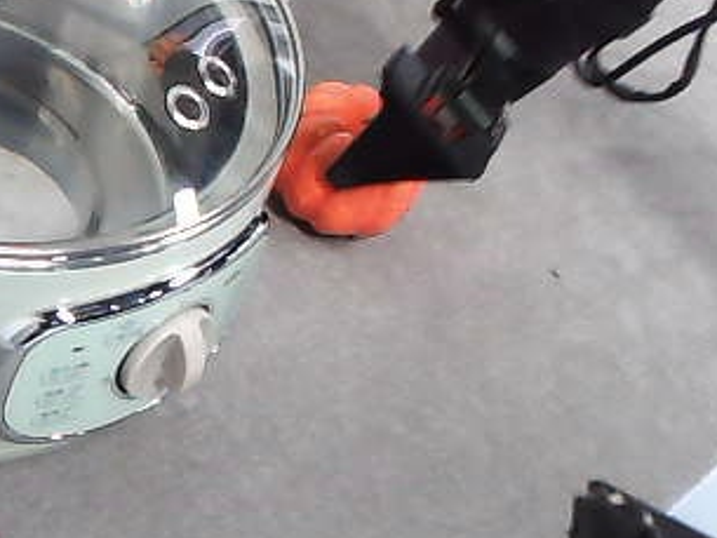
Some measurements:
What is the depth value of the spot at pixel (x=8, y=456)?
Approx. 374 mm
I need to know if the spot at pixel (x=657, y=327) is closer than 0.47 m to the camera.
No
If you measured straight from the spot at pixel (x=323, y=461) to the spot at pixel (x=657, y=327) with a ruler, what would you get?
Approx. 241 mm
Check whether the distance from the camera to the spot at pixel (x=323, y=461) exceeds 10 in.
Yes
